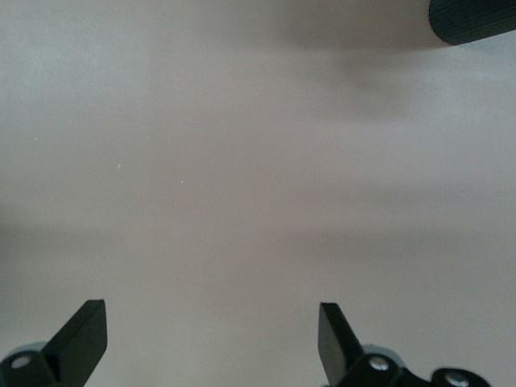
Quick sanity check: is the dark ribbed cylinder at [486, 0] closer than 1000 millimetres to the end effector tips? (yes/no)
yes
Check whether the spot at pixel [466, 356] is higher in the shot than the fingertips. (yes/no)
no
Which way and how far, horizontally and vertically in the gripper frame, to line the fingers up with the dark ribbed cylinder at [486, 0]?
right: 284 millimetres, up: 228 millimetres
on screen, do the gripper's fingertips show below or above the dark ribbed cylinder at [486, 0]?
below
